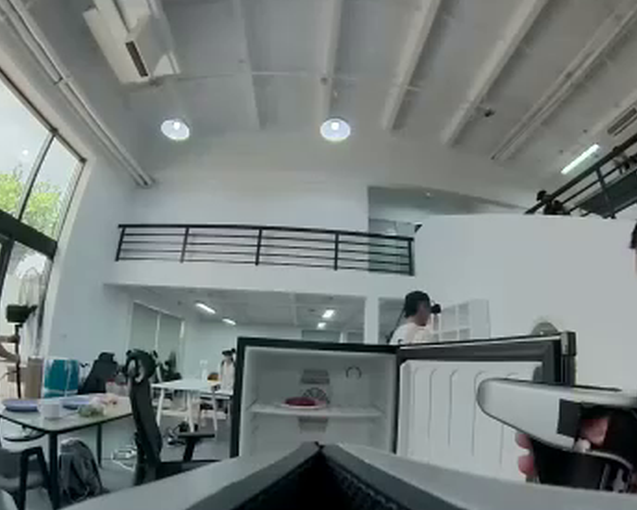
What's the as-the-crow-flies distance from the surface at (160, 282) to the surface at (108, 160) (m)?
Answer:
About 2.50m
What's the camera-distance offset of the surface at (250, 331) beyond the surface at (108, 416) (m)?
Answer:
About 4.73m
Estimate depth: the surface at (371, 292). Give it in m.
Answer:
About 4.97m
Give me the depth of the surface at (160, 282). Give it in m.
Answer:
About 4.75m
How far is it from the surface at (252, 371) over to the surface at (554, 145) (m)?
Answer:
About 7.37m
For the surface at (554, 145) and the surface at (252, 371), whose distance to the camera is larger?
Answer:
The surface at (554, 145)
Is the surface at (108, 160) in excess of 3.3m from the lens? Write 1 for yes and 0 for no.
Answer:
1
